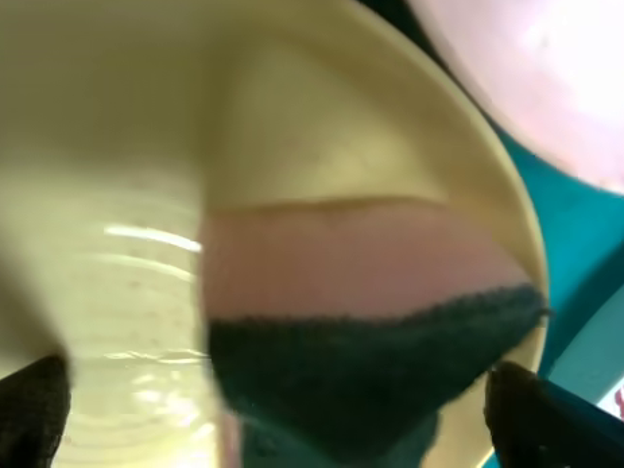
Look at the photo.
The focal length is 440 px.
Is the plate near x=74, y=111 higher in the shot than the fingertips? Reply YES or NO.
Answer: YES.
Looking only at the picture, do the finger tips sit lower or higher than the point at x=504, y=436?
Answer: Higher.
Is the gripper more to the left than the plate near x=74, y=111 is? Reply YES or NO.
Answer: NO.
